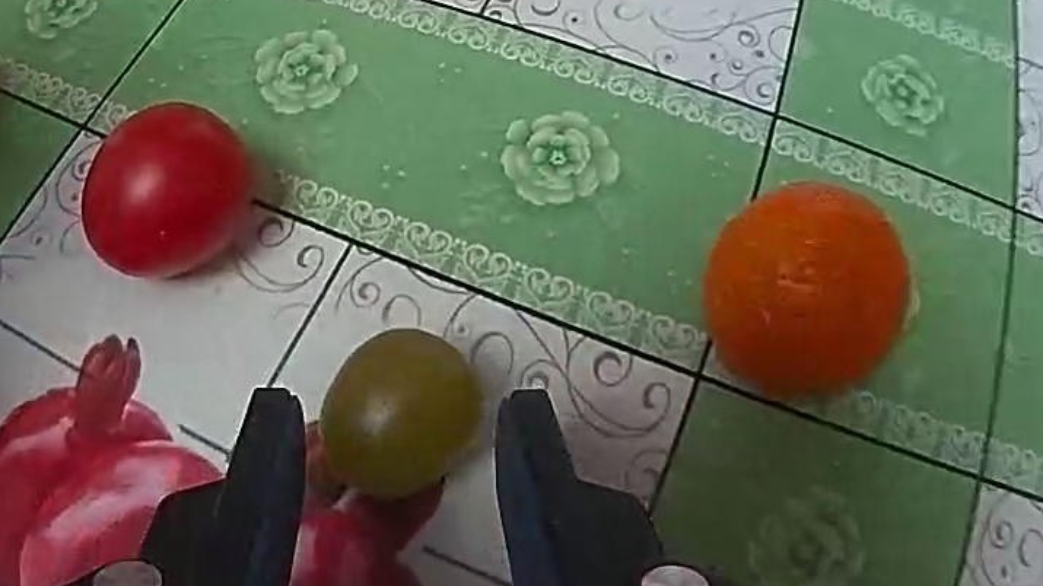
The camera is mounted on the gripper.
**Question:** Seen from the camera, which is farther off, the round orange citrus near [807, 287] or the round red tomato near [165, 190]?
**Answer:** The round red tomato.

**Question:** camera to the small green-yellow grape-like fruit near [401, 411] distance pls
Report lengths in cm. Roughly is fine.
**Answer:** 13 cm.

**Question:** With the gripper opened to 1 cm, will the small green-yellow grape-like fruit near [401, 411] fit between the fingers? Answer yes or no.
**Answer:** No.

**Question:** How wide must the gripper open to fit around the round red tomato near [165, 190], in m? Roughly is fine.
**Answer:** 0.03 m.

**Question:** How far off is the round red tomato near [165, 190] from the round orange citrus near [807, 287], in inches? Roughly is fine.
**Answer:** 4 in.

